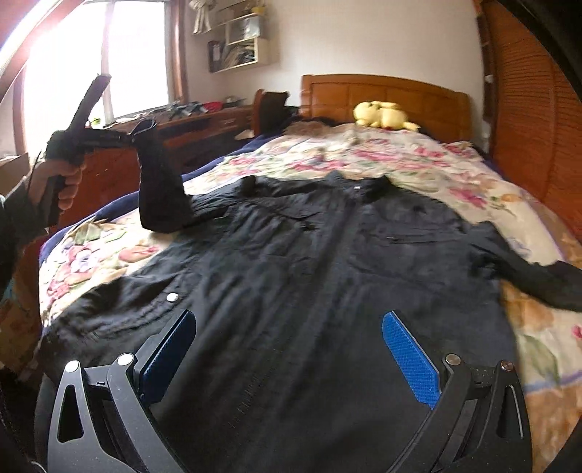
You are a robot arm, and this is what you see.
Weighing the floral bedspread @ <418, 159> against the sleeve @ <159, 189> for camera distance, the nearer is the sleeve.
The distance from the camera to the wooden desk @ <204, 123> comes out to 1.375 meters.
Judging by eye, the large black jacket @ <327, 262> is 0.335 meters from the camera.
